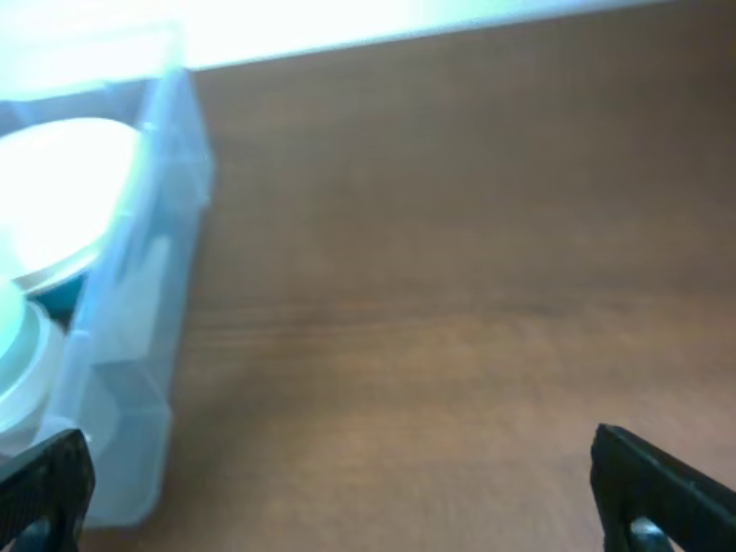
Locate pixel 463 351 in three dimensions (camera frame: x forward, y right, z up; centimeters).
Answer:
(35.3, 6.6, -5.3)

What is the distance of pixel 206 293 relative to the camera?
0.403 metres

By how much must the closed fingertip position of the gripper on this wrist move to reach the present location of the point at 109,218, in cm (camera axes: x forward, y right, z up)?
(17.7, -13.9, 6.7)

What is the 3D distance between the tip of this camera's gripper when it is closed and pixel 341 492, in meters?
0.229

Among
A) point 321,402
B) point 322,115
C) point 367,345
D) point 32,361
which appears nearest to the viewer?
point 32,361

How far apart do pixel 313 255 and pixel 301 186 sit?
89 mm

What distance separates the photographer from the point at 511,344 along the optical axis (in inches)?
13.93

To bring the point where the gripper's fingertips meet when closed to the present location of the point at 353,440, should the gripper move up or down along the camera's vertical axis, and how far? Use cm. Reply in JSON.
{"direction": "down", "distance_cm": 7.2}

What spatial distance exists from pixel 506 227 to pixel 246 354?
0.233 metres

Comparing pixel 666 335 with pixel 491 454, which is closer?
pixel 491 454

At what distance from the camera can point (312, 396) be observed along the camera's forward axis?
342 millimetres

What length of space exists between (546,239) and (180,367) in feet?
0.989

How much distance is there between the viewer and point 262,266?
1.364ft

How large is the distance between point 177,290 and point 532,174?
0.323 meters

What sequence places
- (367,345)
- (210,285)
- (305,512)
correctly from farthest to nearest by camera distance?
(210,285), (367,345), (305,512)

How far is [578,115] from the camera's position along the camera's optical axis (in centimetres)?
49.7

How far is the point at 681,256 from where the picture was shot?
38.6 cm

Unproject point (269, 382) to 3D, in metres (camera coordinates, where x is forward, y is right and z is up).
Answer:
(0.351, -0.071, -0.076)

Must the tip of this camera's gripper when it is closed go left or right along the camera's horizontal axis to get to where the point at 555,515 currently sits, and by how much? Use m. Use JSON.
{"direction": "right", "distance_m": 0.113}

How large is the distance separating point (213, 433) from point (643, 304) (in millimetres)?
312

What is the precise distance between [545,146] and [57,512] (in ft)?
1.566

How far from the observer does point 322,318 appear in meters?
0.380

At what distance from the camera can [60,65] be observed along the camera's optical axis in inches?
16.59

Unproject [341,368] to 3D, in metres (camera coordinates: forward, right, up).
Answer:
(0.352, -0.020, -0.066)

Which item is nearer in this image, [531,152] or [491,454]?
[491,454]

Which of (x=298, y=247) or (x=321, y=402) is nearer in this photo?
(x=321, y=402)

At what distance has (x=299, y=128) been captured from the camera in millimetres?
529
